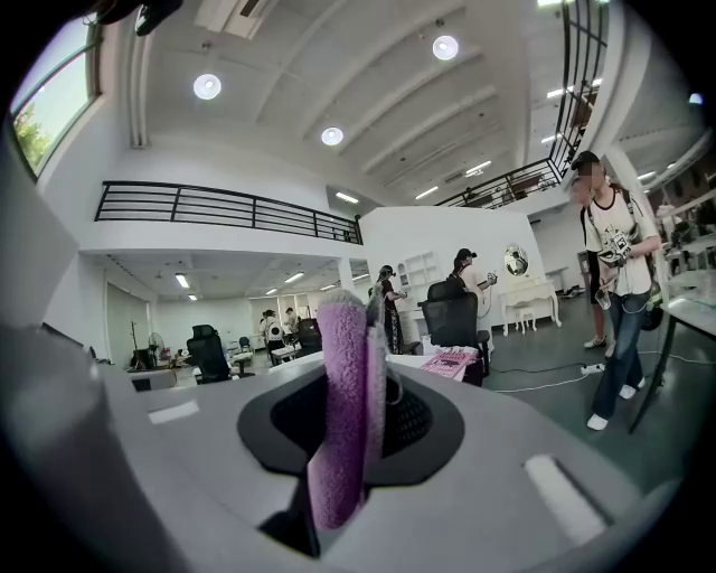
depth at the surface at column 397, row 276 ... 4.10 meters.
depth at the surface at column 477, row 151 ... 5.05 meters.
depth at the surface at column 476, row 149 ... 4.96 meters.
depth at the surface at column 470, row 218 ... 3.04 meters.
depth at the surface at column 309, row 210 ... 4.15 meters.
